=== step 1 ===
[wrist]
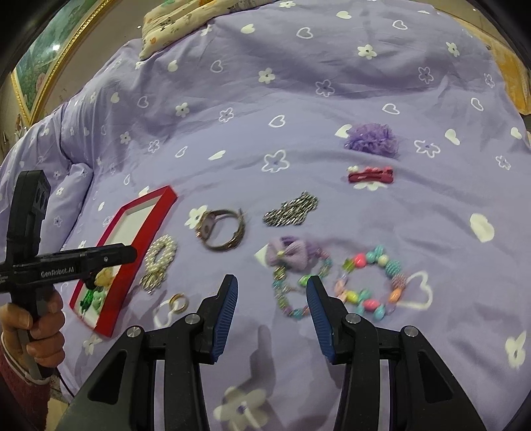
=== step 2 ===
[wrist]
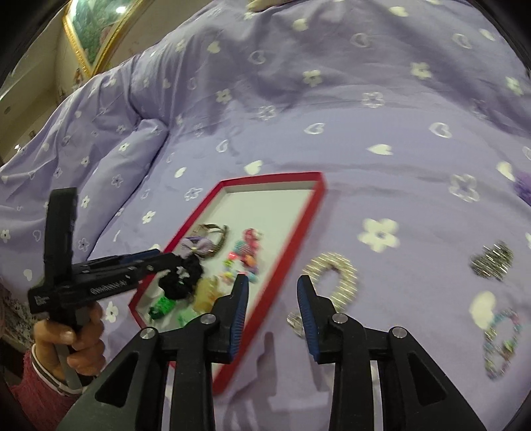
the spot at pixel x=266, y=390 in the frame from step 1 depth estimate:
0.114 m
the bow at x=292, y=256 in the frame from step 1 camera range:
0.180 m
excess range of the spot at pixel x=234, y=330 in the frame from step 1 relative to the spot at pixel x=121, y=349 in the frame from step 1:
0.110 m
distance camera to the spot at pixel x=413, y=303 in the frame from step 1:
0.116 m
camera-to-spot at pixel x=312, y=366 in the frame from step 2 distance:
0.141 m
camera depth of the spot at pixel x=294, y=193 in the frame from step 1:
0.253 m
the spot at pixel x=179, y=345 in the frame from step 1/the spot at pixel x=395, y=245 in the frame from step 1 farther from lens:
the spot at pixel x=395, y=245 in the frame from step 1
